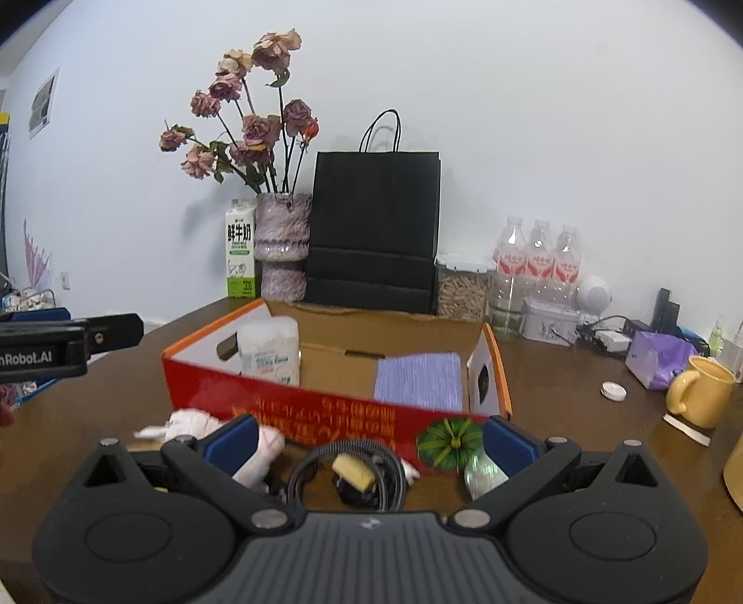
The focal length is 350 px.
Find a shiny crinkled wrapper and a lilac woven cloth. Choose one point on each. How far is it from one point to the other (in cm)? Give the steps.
Shiny crinkled wrapper: at (483, 474), depth: about 22.0 cm
Lilac woven cloth: at (418, 381), depth: about 36.2 cm
Gap across the image: about 5.7 cm
Depth gap = 36.2 - 22.0 = 14.2 cm
Distance = sqrt(gap across the image^2 + depth gap^2) = sqrt(5.7^2 + 14.2^2) = 15.3 cm
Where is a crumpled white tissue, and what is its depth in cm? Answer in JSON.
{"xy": [195, 425], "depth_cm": 27.8}
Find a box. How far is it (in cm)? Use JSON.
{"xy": [325, 409], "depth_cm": 26.8}
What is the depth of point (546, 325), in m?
0.590
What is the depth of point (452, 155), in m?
0.650
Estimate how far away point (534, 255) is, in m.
0.639
